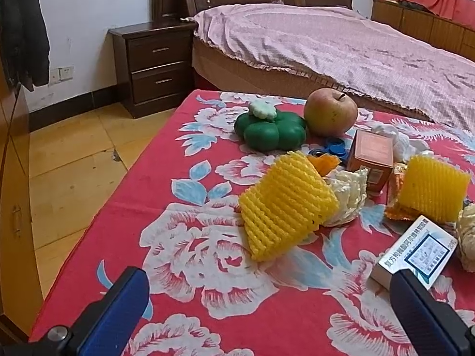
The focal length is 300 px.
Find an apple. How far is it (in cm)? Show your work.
Position in the image: (329, 109)
Opposite edges: (303, 111), (357, 113)
Span in pixels = √((357 − 303)² + (113 − 111)²) = 54 px
Real span ≈ 7.3 cm
Depth = focal length × real span ÷ span in pixels = 300 × 7.3 ÷ 54 = 40.6 cm
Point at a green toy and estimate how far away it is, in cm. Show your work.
Position in the image: (265, 128)
Opposite edges: (237, 117), (304, 142)
Span in pixels = √((304 − 237)² + (142 − 117)²) = 72 px
Real span ≈ 9.3 cm
Depth = focal length × real span ÷ span in pixels = 300 × 9.3 ÷ 72 = 38.8 cm
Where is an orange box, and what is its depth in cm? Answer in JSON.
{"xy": [372, 150], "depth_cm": 30.3}
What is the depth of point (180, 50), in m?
1.517
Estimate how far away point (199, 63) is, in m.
1.540
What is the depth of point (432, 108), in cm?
79.6
